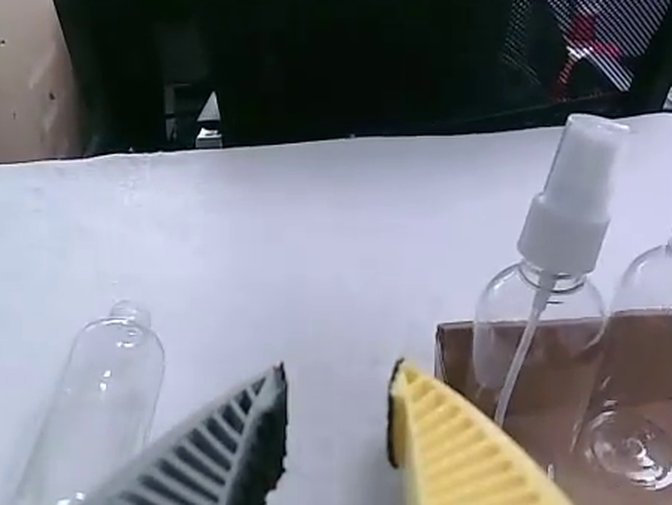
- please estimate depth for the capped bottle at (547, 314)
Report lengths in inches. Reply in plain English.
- Looks like 8.3 inches.
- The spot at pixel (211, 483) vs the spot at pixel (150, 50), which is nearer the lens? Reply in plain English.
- Going with the spot at pixel (211, 483).
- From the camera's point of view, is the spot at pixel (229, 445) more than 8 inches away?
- No.
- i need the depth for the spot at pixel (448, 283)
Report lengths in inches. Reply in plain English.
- 14.2 inches, roughly.
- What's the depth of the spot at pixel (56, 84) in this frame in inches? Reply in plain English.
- About 49.4 inches.
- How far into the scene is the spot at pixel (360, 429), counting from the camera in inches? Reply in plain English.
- Roughly 11.3 inches from the viewpoint.
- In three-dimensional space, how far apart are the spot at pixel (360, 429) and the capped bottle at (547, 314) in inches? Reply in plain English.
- Roughly 4.4 inches.
